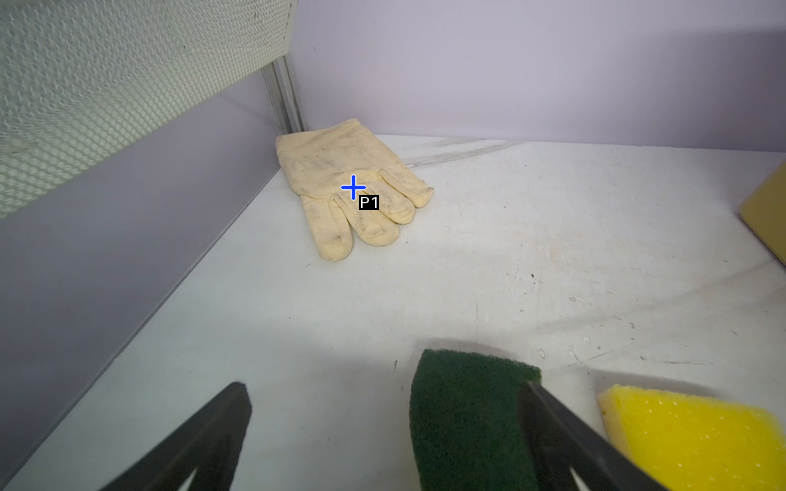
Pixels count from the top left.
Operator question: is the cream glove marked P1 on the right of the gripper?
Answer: no
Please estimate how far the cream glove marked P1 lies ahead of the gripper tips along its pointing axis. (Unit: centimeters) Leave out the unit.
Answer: 24.4
